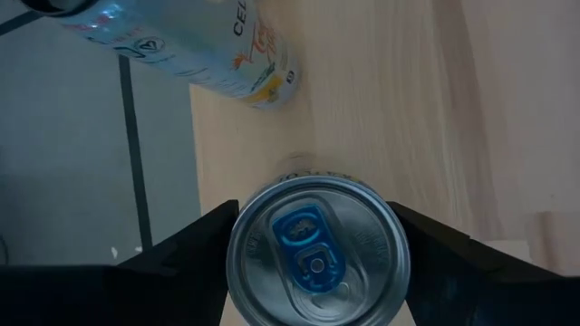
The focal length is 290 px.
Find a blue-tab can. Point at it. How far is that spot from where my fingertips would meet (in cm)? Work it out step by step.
Where the fingertips would meet: pixel (319, 217), depth ≈ 11.0 cm
Blue-tab can: pixel (319, 265), depth ≈ 8.2 cm
Ahead = object depth - fingertip depth = 8.2 - 11.0 = -2.8 cm
Right of the fingertips ≈ -0.2 cm
Down from the fingertips ≈ 0.9 cm
Distance = √(ahead² + right² + down²) = √((-2.8)² + (-0.2)² + 0.9²) = 2.9 cm
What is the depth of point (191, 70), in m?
0.134
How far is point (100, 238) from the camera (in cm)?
160.9
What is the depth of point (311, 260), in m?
0.083
